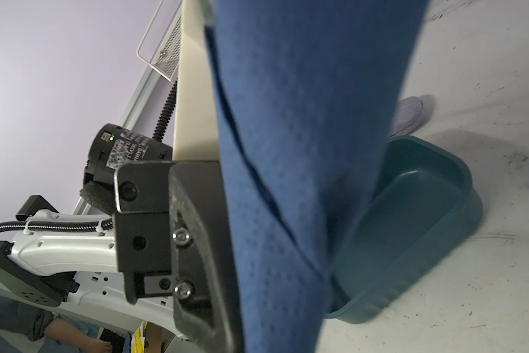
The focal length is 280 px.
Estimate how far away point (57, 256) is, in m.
0.312
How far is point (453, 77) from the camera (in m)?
0.433
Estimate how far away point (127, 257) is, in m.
0.128
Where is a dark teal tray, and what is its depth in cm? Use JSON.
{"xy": [423, 216], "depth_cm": 37.1}
